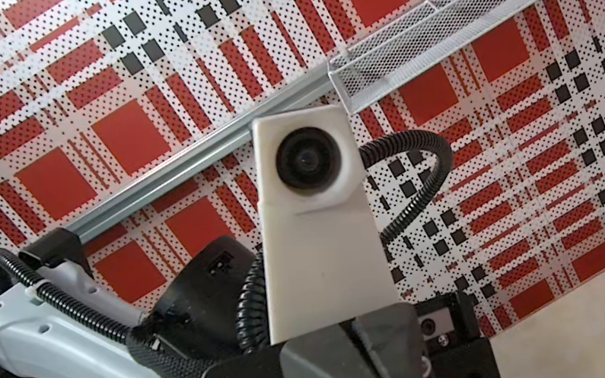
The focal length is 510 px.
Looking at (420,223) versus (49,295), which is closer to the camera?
(49,295)

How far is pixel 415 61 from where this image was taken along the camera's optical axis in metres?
0.628

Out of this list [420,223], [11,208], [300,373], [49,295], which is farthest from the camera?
[11,208]

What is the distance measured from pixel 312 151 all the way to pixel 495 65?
57.3cm

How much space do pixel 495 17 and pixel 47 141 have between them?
0.587 meters

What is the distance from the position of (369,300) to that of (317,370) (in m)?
0.037

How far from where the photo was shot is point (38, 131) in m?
0.767

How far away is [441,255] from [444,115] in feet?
0.660

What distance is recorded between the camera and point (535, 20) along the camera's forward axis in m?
0.649

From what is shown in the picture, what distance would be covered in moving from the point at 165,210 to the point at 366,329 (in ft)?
2.130

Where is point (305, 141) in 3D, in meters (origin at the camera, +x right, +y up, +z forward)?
(0.003, 0.015, 0.183)

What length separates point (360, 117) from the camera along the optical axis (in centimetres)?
70.8

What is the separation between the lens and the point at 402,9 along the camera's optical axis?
667 mm

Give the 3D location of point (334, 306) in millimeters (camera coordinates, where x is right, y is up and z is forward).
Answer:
(12, -38, 177)

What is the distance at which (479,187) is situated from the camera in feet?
2.364

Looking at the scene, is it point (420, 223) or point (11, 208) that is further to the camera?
point (11, 208)

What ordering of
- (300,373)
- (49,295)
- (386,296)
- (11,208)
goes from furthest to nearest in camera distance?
(11,208) → (49,295) → (386,296) → (300,373)

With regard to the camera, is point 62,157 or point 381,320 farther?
point 62,157

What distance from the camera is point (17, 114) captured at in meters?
0.764

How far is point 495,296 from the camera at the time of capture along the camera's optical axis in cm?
76.5

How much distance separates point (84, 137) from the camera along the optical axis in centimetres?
76.3

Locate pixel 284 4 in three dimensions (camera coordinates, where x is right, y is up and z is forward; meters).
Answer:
(-0.014, 0.219, 0.686)

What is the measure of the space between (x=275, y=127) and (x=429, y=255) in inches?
24.51
